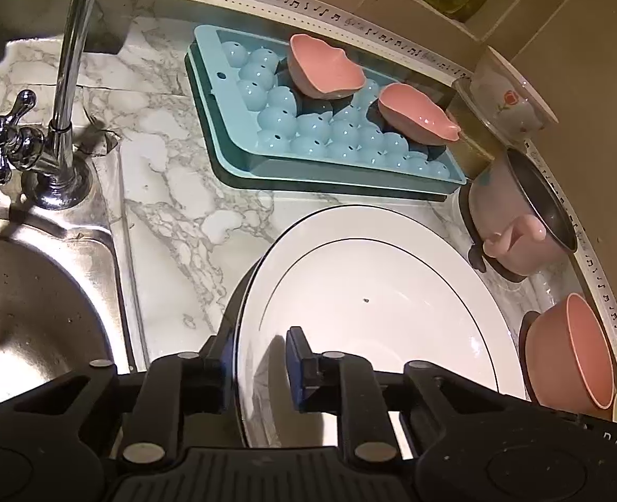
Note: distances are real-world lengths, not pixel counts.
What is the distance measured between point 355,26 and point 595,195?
32.3 centimetres

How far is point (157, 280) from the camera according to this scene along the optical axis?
0.18 metres

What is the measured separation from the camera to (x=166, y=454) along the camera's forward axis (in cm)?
5.7

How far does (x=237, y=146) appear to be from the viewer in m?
0.21

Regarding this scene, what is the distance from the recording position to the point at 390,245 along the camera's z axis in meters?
0.23

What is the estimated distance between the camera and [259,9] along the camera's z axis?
26.6 centimetres

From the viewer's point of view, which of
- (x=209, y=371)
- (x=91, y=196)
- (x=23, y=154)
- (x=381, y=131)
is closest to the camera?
(x=209, y=371)

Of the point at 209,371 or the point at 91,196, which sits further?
the point at 91,196

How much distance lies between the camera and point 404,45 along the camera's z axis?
362 millimetres

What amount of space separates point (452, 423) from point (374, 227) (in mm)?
168

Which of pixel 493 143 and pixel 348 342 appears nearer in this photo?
pixel 348 342

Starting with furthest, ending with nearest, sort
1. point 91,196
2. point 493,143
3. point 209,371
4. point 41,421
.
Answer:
point 493,143, point 91,196, point 209,371, point 41,421

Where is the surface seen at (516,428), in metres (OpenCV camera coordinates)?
(0.041, 0.034, 0.063)

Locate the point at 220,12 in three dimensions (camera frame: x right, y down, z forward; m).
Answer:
(-0.061, -0.178, 0.253)

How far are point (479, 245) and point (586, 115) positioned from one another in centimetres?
22.2

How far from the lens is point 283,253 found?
18.5 centimetres

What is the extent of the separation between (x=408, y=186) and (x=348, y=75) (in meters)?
0.10

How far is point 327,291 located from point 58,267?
0.14 metres

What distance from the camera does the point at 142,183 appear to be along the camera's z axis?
201mm

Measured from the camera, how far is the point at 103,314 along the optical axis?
17.5cm

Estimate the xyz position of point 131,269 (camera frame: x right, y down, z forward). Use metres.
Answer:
(-0.084, 0.009, 0.176)

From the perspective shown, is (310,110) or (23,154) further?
(310,110)

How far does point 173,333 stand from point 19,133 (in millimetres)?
122
